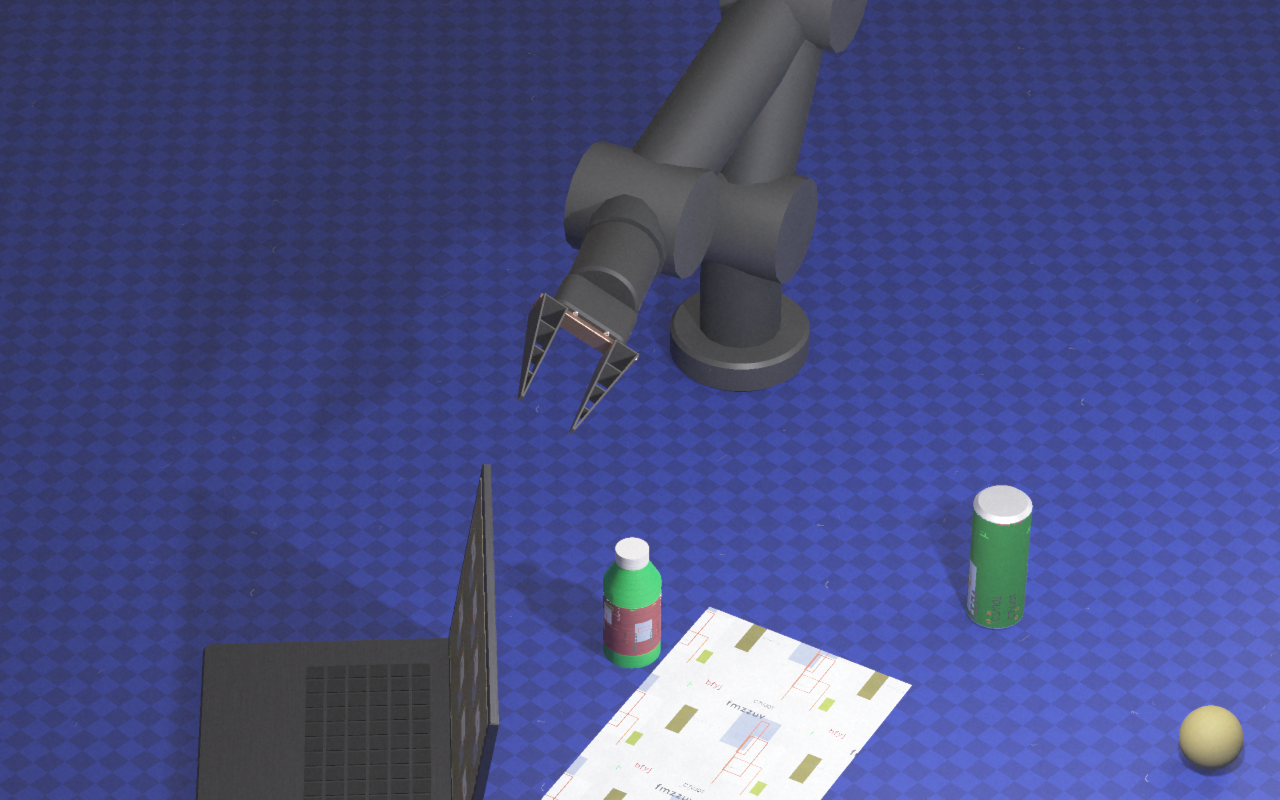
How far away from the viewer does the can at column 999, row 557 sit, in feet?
12.9 feet
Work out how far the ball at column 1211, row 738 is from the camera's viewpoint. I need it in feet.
12.5 feet
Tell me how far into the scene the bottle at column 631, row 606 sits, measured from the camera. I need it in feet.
12.8 feet
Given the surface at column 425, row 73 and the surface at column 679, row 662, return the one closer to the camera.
The surface at column 679, row 662
